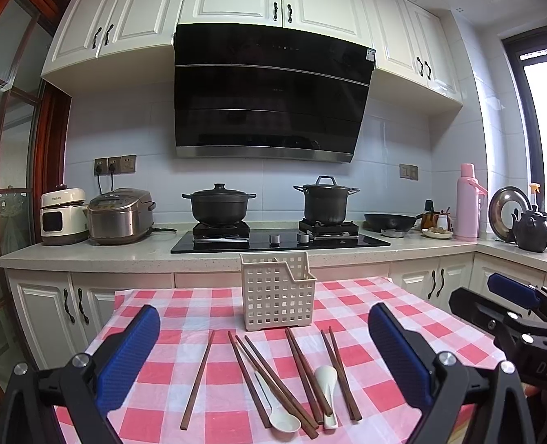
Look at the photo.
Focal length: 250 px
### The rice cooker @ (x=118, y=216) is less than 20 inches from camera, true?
No.

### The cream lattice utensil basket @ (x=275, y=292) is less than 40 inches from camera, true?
Yes.

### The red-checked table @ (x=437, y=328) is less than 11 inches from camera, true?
No.

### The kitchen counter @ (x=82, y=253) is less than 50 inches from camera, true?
Yes.

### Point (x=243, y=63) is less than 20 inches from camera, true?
No.

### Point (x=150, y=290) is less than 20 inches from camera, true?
No.

